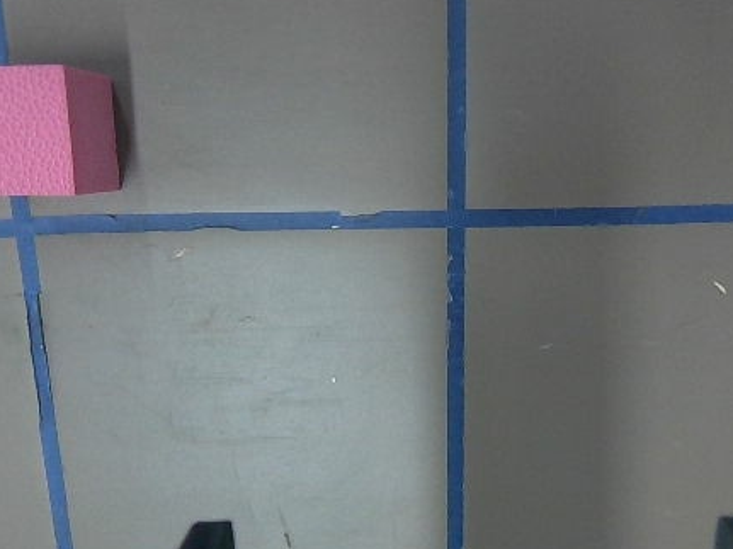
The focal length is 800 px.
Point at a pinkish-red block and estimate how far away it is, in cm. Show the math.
Location: (26, 130)
Endpoints: (26, 65), (29, 194)
Size in the image = sqrt((29 - 26)^2 + (194 - 65)^2) = 129 px
Actual size: about 5.8 cm
Distance = focal length * actual size / size in the image = 800 * 5.8 / 129 = 36.0 cm
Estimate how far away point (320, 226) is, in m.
0.438
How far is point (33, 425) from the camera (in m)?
0.469
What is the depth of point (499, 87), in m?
0.419
